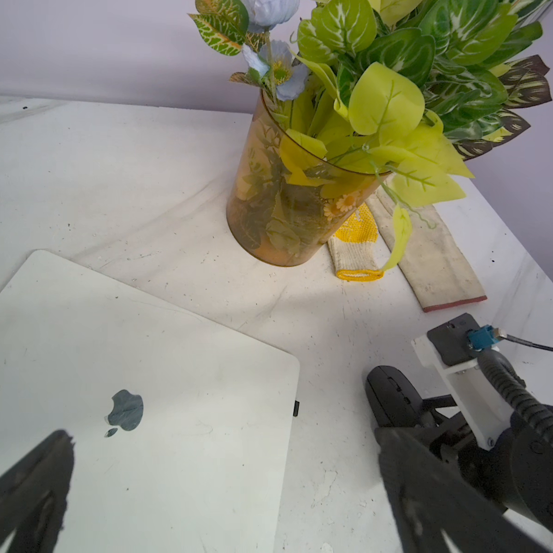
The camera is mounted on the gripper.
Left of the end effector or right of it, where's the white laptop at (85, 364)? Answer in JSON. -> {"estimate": "left"}
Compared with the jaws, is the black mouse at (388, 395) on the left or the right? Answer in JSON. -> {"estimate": "right"}
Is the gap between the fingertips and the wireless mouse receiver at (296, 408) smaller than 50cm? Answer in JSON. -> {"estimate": true}
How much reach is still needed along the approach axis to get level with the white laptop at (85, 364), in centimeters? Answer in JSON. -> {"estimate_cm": 15.7}
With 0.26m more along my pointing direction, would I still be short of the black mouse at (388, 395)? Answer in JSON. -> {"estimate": false}
